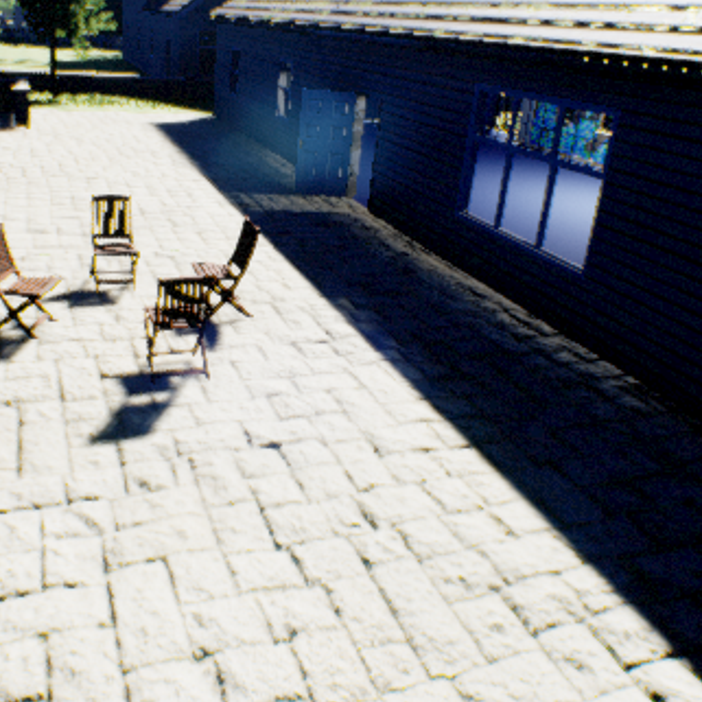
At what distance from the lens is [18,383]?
21.7 ft

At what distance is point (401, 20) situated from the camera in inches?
468

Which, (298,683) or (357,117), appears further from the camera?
(357,117)

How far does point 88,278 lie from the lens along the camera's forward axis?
30.0 feet

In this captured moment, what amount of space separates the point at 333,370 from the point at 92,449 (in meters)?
2.72

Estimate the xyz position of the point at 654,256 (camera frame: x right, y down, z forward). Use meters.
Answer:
(3.25, -1.08, 7.82)

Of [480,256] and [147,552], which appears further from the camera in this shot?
[480,256]

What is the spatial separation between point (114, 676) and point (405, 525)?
231cm

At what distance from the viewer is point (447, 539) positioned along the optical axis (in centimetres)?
549

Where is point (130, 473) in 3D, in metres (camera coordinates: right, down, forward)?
(-1.79, 0.94, 5.65)

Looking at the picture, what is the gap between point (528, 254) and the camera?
967 centimetres

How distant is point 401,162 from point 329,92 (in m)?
2.63

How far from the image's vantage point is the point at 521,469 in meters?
6.43

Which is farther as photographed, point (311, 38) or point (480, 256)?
point (311, 38)

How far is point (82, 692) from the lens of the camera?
13.0 ft

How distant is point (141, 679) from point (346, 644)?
47.7 inches

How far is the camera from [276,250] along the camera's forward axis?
1108 centimetres

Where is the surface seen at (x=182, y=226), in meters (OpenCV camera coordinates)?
(-2.93, -2.19, 11.69)

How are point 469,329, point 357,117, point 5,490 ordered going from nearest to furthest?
point 5,490
point 469,329
point 357,117

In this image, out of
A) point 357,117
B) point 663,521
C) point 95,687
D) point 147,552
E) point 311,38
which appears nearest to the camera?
point 95,687

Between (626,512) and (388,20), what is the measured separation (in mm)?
9720

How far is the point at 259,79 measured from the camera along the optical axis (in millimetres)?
19289

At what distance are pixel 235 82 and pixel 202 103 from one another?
5068mm
